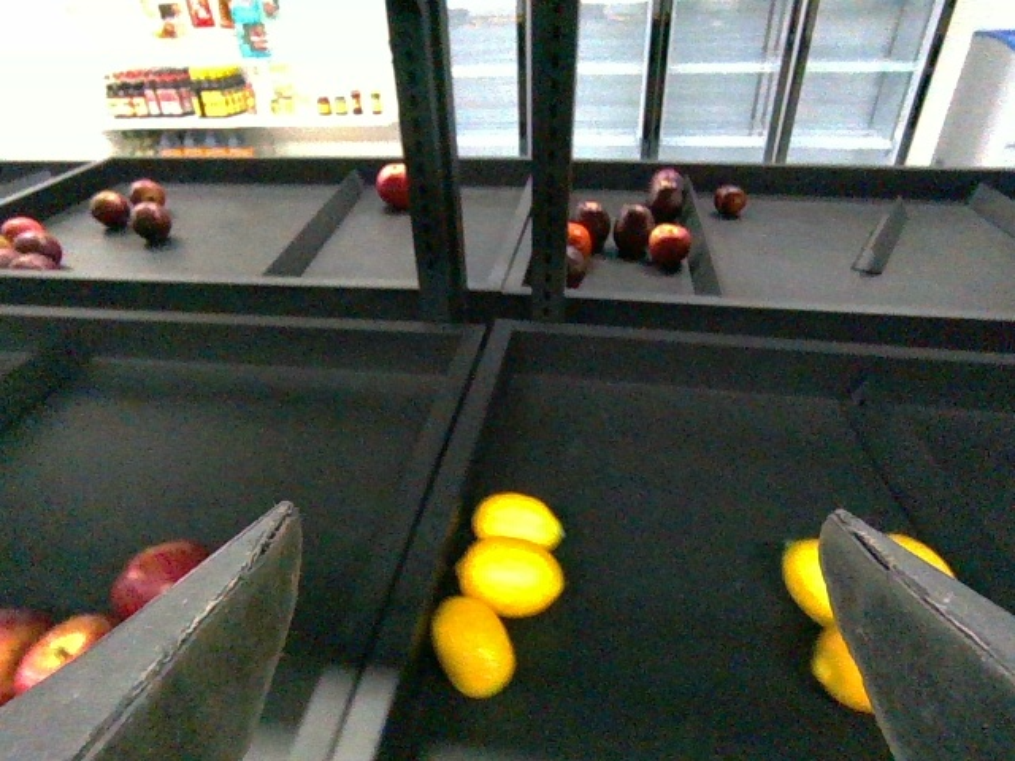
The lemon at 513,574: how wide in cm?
8.8 cm

